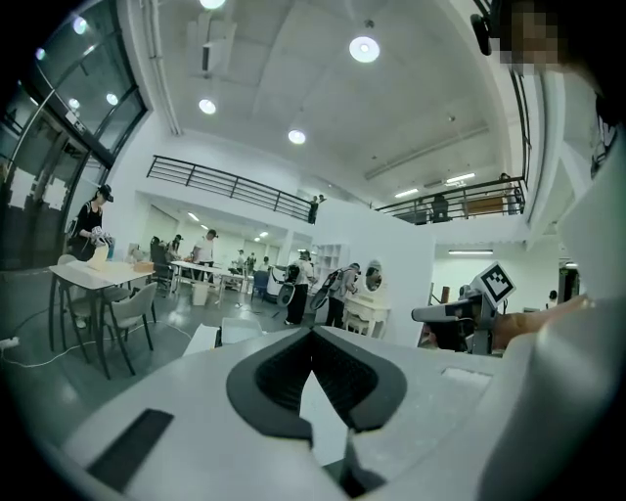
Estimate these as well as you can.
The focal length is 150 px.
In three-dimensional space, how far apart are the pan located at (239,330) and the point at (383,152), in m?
7.09 m
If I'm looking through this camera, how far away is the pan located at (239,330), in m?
0.59 m
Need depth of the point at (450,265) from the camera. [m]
3.30 m
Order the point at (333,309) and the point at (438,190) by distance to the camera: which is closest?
the point at (333,309)
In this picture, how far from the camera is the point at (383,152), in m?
5.05 m
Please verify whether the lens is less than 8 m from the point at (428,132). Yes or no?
yes
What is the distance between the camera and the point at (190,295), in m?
2.96 m
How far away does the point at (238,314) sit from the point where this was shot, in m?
2.73 m
